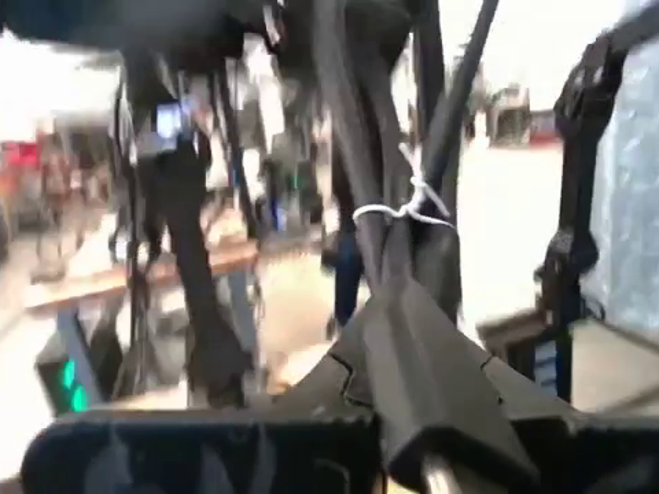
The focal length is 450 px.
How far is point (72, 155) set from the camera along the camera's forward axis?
5.111 metres

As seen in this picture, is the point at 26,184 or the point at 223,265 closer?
the point at 223,265

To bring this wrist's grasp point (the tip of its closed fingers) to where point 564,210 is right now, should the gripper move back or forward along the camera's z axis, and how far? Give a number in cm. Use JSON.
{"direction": "forward", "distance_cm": 61.6}

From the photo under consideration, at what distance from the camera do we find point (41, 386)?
6.388 feet

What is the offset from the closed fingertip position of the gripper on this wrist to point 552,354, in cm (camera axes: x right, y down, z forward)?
(38.4, 17.4, 66.1)

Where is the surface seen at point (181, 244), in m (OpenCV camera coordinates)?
(-0.177, -0.002, 0.548)

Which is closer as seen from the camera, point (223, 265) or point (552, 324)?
point (552, 324)

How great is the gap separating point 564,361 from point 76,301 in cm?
150.5

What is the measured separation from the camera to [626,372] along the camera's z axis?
1.977 m

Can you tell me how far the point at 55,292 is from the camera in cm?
159.7

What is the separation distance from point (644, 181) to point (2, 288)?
6.008 meters

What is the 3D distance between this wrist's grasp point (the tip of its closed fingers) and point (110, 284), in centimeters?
167.8

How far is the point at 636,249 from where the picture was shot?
220.1cm

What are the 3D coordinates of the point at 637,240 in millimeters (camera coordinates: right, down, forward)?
(1589, -32, 2179)

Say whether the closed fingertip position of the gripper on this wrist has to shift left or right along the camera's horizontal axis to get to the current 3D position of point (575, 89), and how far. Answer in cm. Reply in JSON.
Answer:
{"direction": "right", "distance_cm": 35.1}

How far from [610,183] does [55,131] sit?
17.457ft

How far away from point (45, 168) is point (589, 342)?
5.480 m

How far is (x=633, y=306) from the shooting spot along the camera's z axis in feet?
7.610

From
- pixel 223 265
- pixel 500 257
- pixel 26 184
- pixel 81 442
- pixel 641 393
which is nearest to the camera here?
pixel 81 442

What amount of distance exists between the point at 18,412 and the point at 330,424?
3.190m

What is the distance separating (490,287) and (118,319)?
7.727 feet

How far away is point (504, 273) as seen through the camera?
10.463 feet

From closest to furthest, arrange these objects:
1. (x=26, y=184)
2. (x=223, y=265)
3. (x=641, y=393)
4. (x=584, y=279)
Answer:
(x=584, y=279), (x=223, y=265), (x=641, y=393), (x=26, y=184)

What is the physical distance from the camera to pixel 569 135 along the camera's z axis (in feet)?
2.178

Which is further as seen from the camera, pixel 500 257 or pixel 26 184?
pixel 26 184

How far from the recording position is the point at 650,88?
1.914 m

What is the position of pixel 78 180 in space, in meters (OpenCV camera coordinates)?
(-2.823, -0.751, 5.191)
